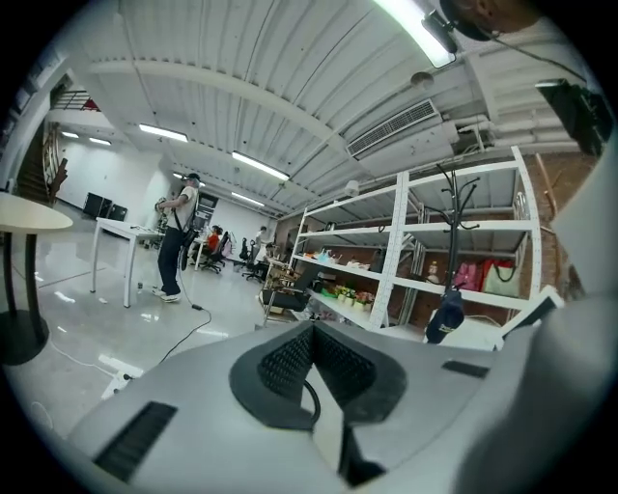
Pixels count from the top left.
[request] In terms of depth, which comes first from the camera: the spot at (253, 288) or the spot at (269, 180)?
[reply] the spot at (253, 288)
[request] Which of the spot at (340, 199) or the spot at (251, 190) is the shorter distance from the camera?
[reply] the spot at (340, 199)
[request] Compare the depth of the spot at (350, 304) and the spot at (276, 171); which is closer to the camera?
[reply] the spot at (350, 304)
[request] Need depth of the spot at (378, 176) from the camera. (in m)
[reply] ~2.1 m
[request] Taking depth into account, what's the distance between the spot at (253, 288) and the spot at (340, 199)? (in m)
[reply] ~3.0 m
